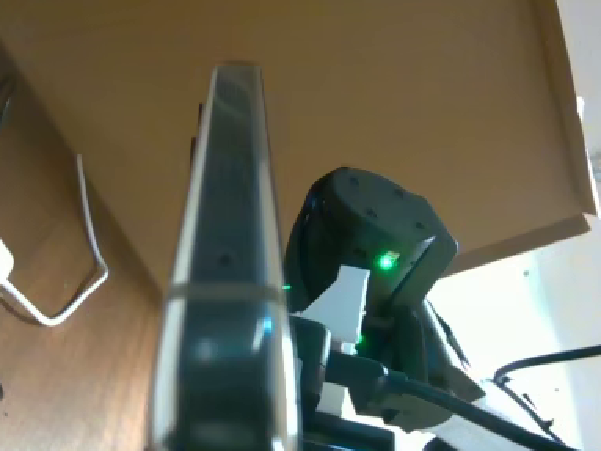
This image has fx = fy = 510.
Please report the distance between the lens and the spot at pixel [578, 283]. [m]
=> 2.999 m.
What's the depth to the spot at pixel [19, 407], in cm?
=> 49.5 cm.
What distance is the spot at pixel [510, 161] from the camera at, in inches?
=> 35.2 in.
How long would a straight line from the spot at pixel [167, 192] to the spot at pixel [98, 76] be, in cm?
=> 22.7 cm.
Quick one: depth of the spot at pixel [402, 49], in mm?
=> 823 mm.
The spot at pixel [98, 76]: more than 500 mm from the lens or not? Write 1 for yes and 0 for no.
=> 1
